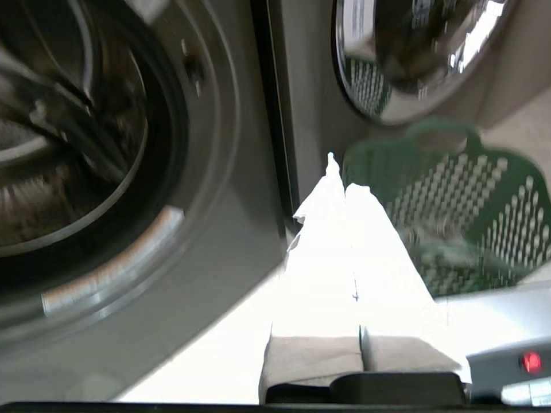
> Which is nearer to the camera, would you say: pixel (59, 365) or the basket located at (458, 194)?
pixel (59, 365)
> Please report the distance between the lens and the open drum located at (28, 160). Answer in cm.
~82.2 centimeters
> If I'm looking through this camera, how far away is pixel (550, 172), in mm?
~1053 millimeters
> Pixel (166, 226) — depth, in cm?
~64.8 centimeters
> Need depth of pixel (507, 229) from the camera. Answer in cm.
~74.9 centimeters
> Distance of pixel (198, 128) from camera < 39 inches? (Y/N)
Y
